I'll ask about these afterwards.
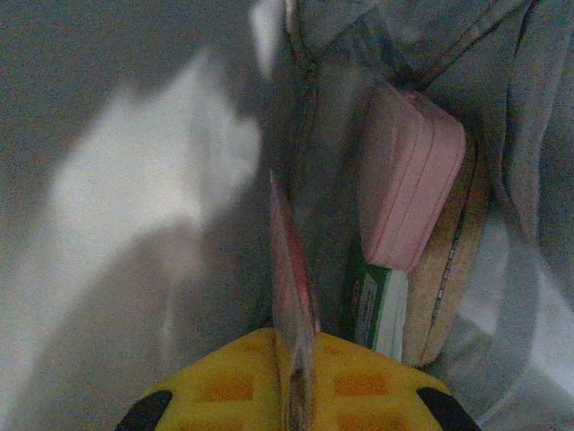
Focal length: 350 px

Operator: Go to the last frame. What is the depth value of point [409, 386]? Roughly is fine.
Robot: approx. 6 centimeters
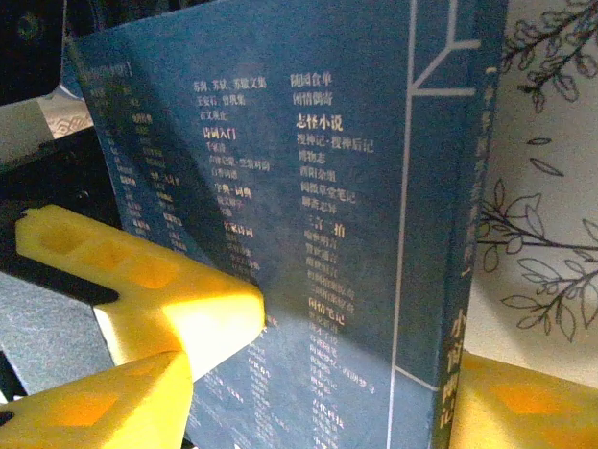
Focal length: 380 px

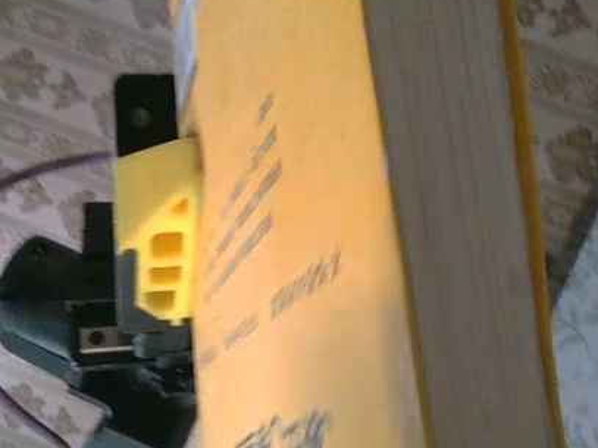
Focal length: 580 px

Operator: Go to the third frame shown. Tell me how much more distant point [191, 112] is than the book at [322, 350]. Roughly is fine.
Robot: approx. 10 centimeters
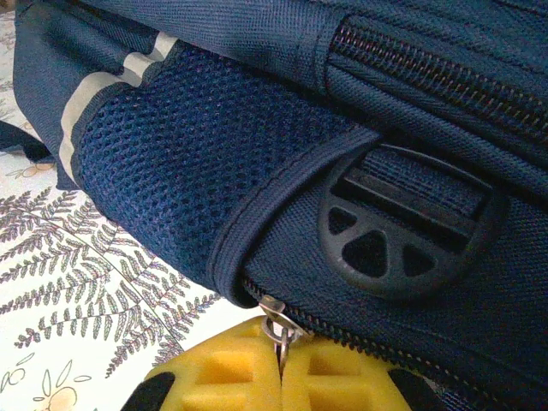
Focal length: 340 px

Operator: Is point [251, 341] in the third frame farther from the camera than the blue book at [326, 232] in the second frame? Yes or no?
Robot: yes
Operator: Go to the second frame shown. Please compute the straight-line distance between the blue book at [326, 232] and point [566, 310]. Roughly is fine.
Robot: approx. 5 centimeters
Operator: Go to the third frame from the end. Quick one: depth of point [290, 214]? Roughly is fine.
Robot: approx. 8 centimeters
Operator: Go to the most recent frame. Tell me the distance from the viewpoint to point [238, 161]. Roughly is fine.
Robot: approx. 8 centimeters
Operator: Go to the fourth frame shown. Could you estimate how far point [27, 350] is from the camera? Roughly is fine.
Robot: approx. 14 centimeters
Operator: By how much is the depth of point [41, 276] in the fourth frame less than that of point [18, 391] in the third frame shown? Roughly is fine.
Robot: 57 centimeters
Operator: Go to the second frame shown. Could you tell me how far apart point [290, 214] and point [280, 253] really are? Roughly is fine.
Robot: approx. 1 centimeter
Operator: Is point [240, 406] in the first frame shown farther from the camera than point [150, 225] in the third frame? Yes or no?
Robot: no
